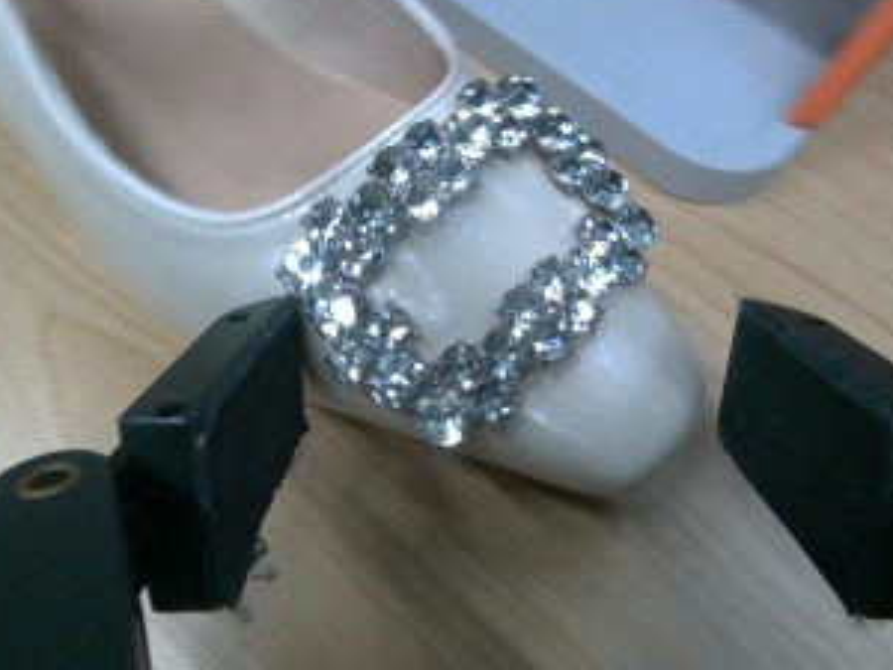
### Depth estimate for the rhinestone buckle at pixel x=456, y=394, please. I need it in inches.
About 3.3 inches.

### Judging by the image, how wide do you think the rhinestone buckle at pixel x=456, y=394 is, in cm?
About 4.8 centimeters.

